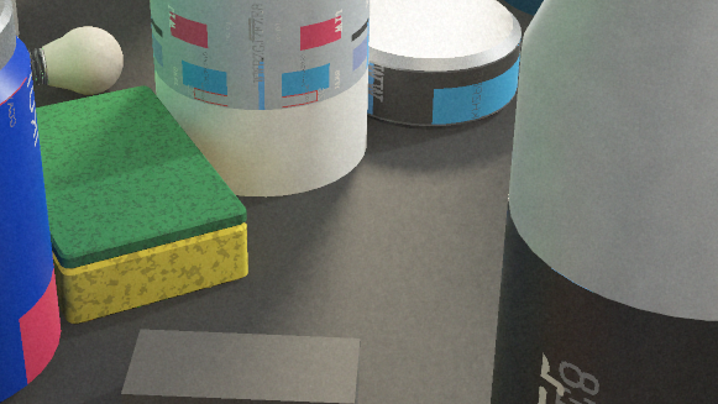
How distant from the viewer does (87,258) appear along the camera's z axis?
0.493 m

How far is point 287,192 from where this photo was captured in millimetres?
579

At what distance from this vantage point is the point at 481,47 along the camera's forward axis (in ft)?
2.020

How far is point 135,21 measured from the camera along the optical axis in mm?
709

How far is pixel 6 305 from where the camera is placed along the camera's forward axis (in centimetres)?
45.0

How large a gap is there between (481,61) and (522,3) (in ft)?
0.412

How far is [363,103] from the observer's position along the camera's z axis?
591 mm

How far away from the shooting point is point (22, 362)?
0.466 m

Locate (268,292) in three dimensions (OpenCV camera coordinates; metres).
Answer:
(-0.033, 0.033, 0.525)

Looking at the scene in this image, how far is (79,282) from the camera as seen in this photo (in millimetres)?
497

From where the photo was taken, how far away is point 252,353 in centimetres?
46.3

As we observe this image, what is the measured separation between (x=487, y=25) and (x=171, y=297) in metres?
0.204

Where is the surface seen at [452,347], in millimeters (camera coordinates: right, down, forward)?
(33, 51, 500)

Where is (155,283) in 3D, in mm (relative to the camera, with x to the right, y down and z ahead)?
(-72, 29, 512)
